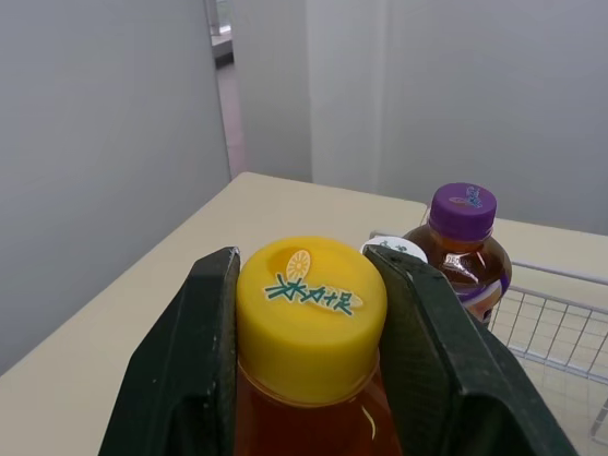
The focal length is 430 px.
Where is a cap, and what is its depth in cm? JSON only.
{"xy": [311, 294], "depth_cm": 8.2}
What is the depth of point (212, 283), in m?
0.08
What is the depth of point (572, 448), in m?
0.05
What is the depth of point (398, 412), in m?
0.08
